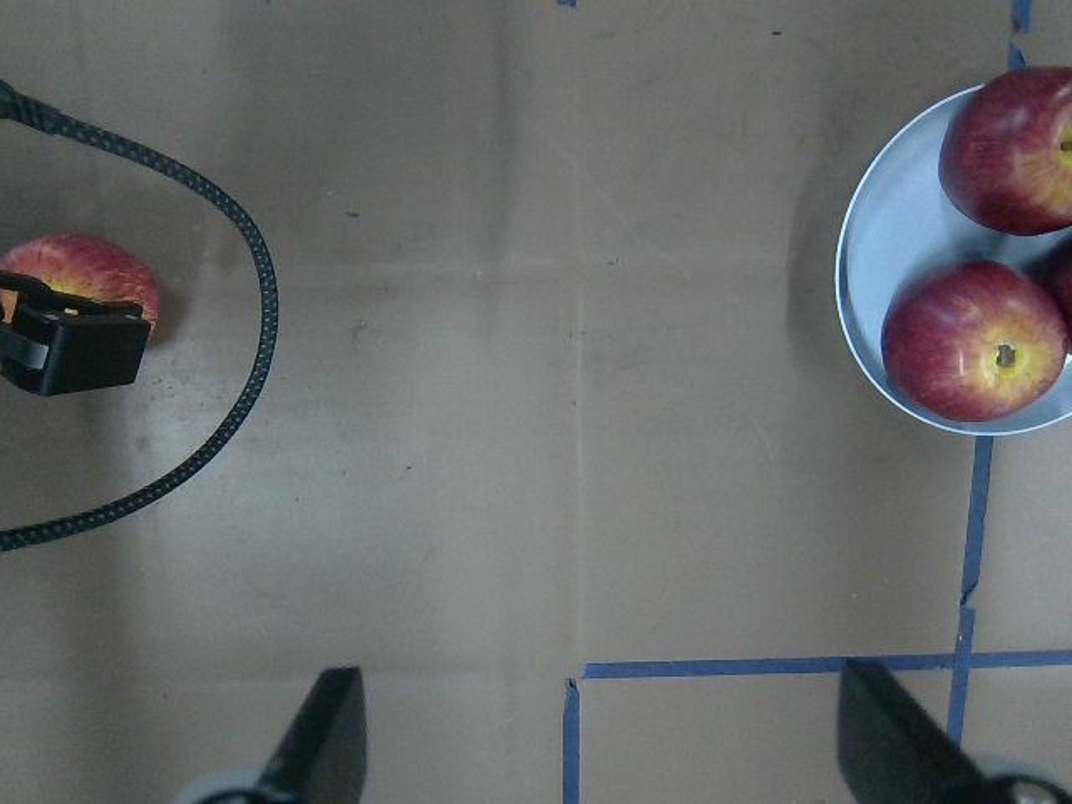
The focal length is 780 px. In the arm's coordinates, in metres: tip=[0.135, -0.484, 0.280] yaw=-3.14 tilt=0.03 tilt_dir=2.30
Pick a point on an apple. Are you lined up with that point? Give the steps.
Apple: pixel (974, 334)
Spot straight below the gripper: (555, 443)
Offset right in the picture: about 0.196 m
Offset up in the picture: about 0.061 m
Picture right, in the arm's axes = (cos(yaw), sin(yaw)) = (cos(-3.14), sin(-3.14)) = (-1.000, -0.002)
Picture up, in the arm's axes = (-sin(yaw), cos(yaw)) = (0.002, -1.000)
Move = offset right * picture right + offset up * picture up = 0.196 * (-1.000, -0.002) + 0.061 * (0.002, -1.000) = (-0.196, -0.061) m
New position = tip + move = (0.135, -0.484) + (-0.196, -0.061) = (-0.061, -0.545) m
Length of the move = sqrt((-0.196)^2 + (-0.061)^2) = 0.205 m
Lined up (within 0.02 m)? 0.205 >= 0.02, so no
